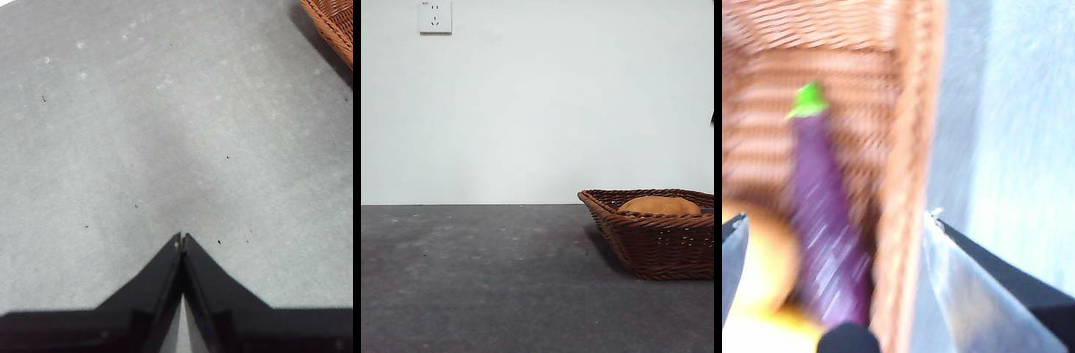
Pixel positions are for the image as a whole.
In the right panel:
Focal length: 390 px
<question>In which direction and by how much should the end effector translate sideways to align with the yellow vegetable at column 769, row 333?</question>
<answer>0.010m left.</answer>
